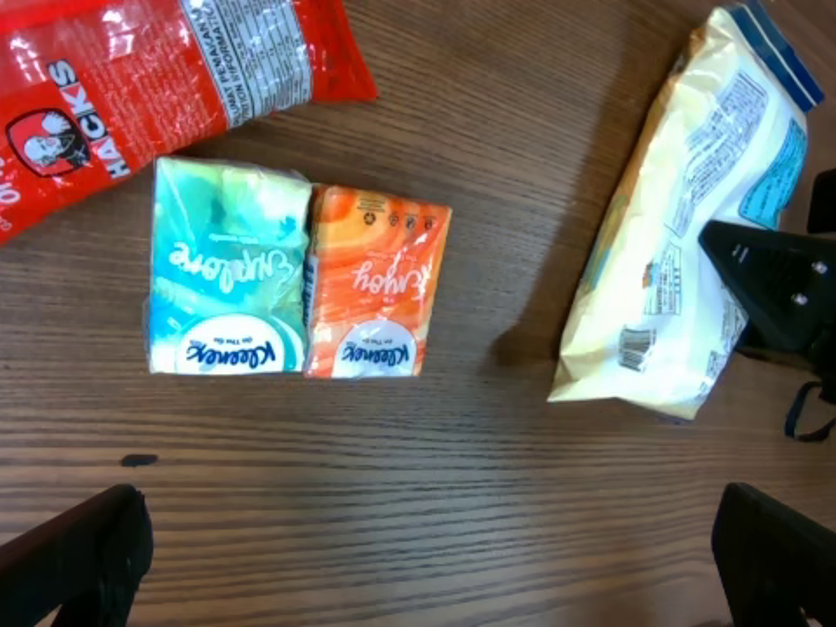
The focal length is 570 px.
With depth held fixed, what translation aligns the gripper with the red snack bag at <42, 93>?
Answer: 10.2 centimetres left; 6.0 centimetres up
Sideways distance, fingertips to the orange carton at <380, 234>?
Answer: 1.9 centimetres left
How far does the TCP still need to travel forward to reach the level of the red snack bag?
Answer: 8.7 centimetres
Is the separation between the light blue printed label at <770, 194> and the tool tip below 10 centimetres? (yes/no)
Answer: no
